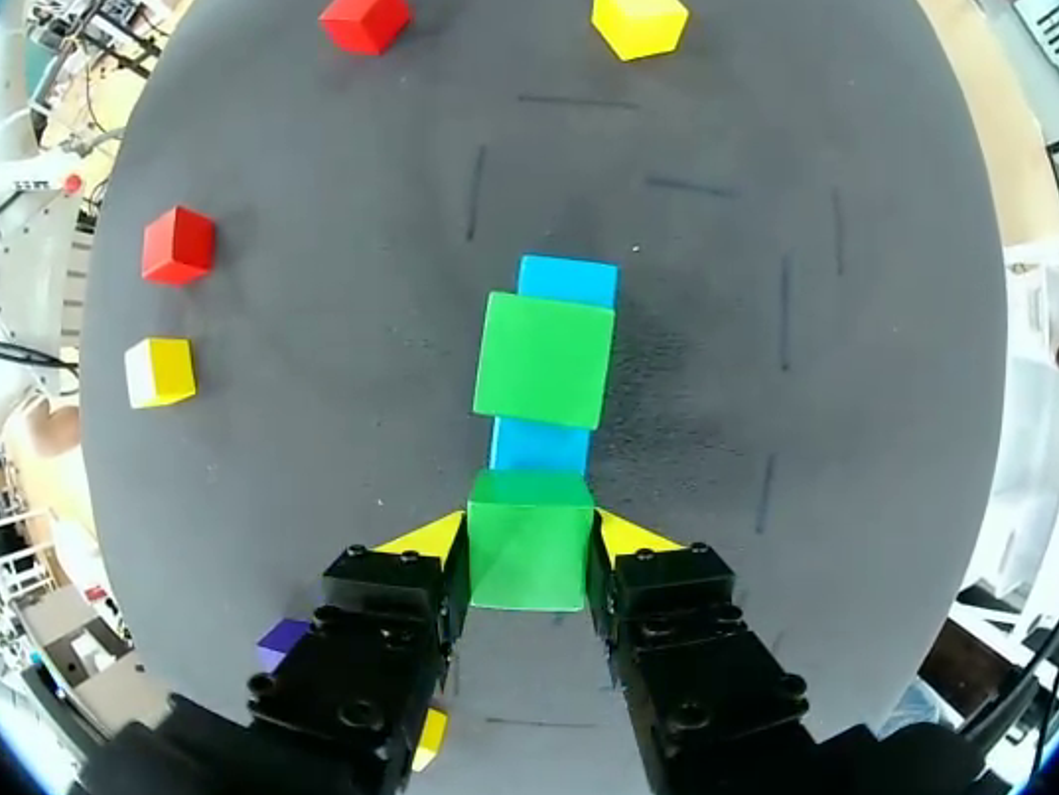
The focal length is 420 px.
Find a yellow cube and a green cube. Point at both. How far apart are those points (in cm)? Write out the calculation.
Yellow cube: at (637, 14), depth ≈ 12.3 cm
Green cube: at (545, 348), depth ≈ 9.7 cm
Offset across the image ≈ 14.5 cm
Depth offset = 12.3 - 9.7 = 2.6 cm
Total distance = √(offset across the image² + depth offset²) = √(14.5² + 2.6²) = 14.7 cm
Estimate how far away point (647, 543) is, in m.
0.082
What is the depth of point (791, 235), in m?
0.149
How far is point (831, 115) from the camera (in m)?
0.146
